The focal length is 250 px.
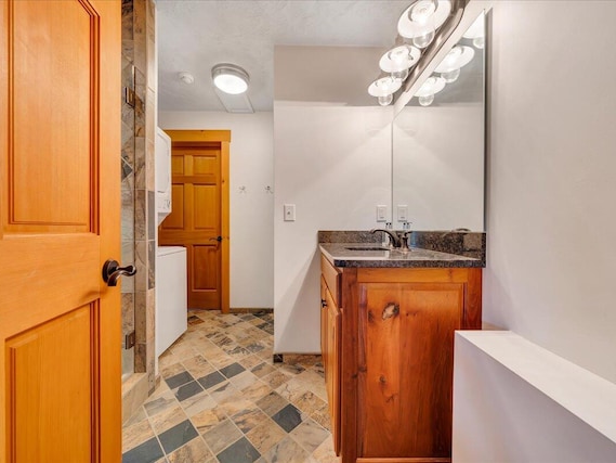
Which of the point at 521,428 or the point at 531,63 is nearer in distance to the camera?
the point at 521,428

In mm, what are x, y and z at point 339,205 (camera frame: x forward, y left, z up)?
(1882, -231, 195)

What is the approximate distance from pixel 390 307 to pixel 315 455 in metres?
0.76

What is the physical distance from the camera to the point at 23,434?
0.46 metres

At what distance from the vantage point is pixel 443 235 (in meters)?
1.30

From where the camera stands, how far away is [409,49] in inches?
54.5

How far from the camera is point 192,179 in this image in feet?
9.87

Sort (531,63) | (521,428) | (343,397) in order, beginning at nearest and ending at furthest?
(521,428), (531,63), (343,397)

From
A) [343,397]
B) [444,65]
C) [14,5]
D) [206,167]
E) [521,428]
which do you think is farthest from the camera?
[206,167]

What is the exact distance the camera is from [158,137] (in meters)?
1.67

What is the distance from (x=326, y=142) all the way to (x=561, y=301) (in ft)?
5.07

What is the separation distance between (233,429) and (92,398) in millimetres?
846

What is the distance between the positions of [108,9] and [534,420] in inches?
58.7

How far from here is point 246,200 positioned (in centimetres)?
295

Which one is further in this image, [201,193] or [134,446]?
[201,193]

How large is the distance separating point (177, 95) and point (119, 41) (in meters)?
2.11

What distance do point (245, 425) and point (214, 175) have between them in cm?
255

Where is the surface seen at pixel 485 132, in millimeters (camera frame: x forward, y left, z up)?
(1021, -711, 396)

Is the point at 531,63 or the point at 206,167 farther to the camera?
the point at 206,167

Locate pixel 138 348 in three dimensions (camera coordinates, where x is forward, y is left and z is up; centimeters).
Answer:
(145, 100, -68)

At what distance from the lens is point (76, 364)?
0.59 metres

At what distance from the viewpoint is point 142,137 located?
1.42 metres

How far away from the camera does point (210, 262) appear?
3.02 metres
